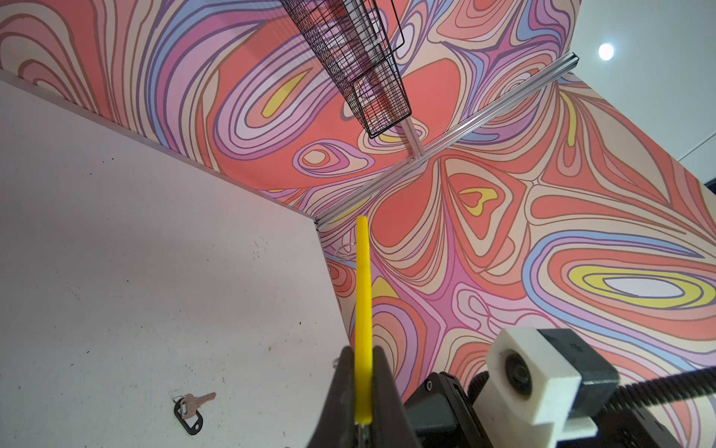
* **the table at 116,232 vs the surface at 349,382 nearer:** the surface at 349,382
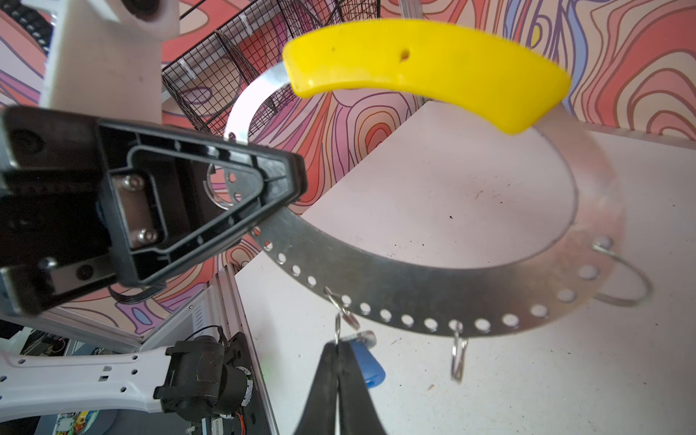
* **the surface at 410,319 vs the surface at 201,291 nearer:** the surface at 410,319
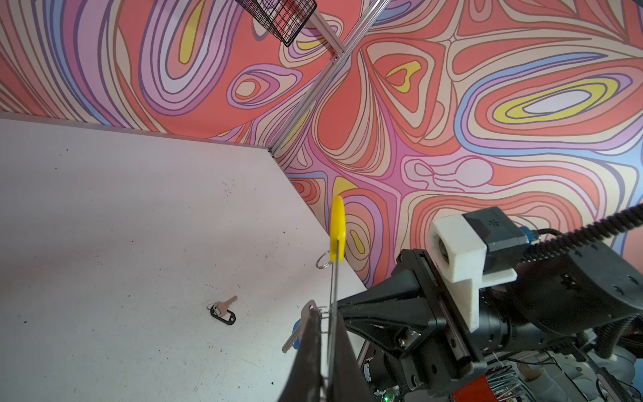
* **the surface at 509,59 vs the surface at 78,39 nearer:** the surface at 78,39
